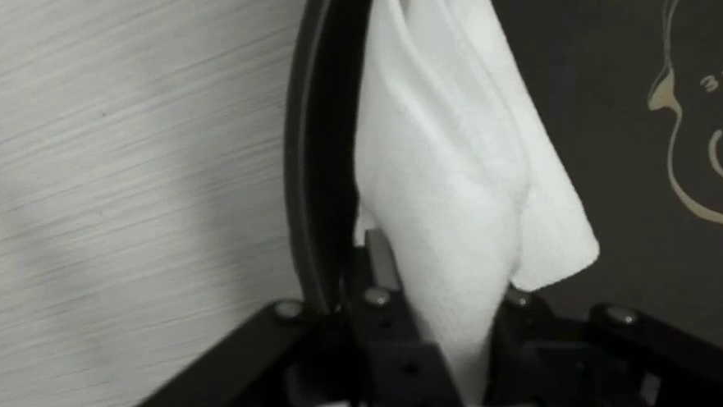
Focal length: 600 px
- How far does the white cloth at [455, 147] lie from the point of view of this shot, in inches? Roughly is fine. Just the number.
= 5
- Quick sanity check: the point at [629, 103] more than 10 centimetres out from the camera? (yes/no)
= Yes
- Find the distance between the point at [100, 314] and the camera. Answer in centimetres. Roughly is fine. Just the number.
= 26
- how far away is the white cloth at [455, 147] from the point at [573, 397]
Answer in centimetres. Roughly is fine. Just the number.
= 6
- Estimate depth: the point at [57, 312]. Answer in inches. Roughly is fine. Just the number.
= 10
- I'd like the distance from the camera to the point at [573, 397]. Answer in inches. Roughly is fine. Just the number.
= 4
